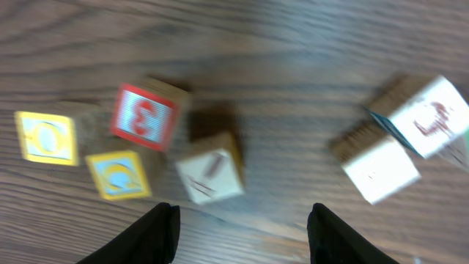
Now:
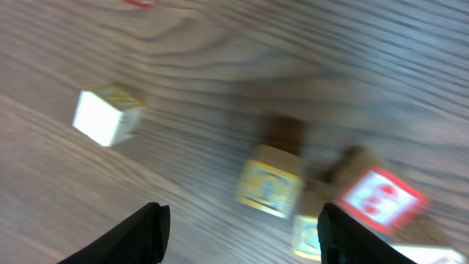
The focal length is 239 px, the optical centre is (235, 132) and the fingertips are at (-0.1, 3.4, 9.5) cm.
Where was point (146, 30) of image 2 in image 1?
out of view
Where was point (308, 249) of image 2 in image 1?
[112, 191]
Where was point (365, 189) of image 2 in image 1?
[128, 111]
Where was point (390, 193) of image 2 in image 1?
[149, 109]
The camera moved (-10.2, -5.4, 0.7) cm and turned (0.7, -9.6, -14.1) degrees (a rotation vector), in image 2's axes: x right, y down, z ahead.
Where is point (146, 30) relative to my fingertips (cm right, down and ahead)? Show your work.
In image 1: out of view, so can't triangulate
Depth by eye: about 16.7 cm
Right of the camera = (x - centre x) * depth / focal length = (146 - 235) * 16.7 / 239 = -6.2 cm
Down from the camera = (y - centre y) * depth / focal length = (30 - 132) * 16.7 / 239 = -7.1 cm
Offset = (right, down, depth) - fingertips = (-6.2, -7.1, 16.7) - (-0.1, 3.4, 9.5) = (-6.1, -10.5, 7.2) cm
Between the fingers? no
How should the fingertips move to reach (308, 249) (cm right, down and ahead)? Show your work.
In image 1: (112, 191)
Lens distortion: small
With the camera's turn undone = (112, 191) rotated by (-0.7, 9.6, 14.1) degrees = (149, 165)
Disparity in x = 149 - 308 = -159 px
Pixels from centre = 149 - 235 = -86 px
Depth = (focal length * move right - pixels from centre * move ahead) / disparity = (239 * (-10.2) - (-86) * 0.7) / (-159) = (-2437.8 - (-60.2)) / (-159) = -2377.6 / (-159) = 15.0 cm
Right of the camera = (x - centre x) * depth / focal length = (308 - 235) * 15.0 / 239 = 4.6 cm
Down from the camera = (y - centre y) * depth / focal length = (249 - 132) * 15.0 / 239 = 7.3 cm
Offset = (right, down, depth) - fingertips = (4.6, 7.3, 15.0) - (-0.1, 3.4, 9.5) = (4.7, 3.9, 5.5) cm
Between the fingers? no
